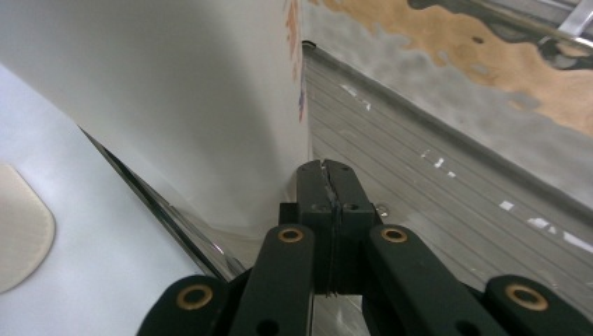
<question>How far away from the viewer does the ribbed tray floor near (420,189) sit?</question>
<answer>172 millimeters</answer>
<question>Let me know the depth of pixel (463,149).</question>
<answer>180 millimeters</answer>
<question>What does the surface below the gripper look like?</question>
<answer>grey, with parallel ridges</answer>
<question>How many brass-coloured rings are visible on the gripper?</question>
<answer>four</answer>
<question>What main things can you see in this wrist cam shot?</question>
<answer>black gripper, large white curved object, ridged grey surface, shiny metal wall</answer>
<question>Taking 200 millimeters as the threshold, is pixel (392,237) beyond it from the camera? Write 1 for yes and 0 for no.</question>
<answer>0</answer>
